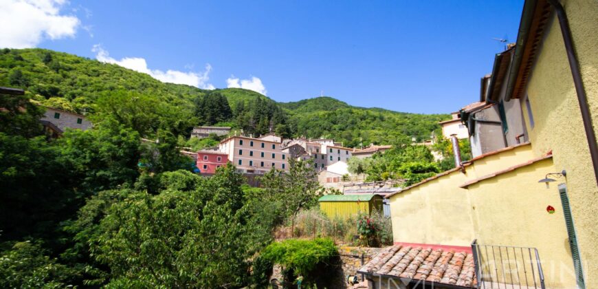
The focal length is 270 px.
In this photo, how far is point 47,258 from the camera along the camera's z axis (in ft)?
40.7

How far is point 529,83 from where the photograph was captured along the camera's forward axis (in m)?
5.49

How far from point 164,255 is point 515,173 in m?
9.04

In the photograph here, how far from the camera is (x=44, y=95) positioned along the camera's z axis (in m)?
57.0

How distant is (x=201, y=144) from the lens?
69.8m

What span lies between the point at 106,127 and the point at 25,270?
670 inches

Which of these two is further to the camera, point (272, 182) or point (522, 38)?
point (272, 182)

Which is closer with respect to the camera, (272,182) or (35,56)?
(272,182)

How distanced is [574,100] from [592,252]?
192 centimetres

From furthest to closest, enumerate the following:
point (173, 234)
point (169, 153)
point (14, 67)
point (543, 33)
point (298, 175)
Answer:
point (14, 67) > point (169, 153) > point (298, 175) > point (173, 234) > point (543, 33)

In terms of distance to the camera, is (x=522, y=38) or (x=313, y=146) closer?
(x=522, y=38)

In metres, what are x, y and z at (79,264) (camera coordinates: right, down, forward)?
(-12.35, 6.74, 15.20)

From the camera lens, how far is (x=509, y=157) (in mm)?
6461

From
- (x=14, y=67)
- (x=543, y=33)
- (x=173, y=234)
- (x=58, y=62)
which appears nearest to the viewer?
(x=543, y=33)

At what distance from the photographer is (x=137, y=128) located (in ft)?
120

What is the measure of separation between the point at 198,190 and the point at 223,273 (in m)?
14.3

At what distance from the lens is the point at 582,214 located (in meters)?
3.61

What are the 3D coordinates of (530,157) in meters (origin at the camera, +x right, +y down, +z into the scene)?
(5.19, 0.28, 6.05)

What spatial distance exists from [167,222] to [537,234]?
942 cm

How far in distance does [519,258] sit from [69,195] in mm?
24208

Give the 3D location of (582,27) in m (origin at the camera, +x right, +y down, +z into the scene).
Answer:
(3.24, -1.34, 3.09)

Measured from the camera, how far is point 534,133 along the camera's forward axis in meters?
5.61

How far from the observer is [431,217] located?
30.2ft
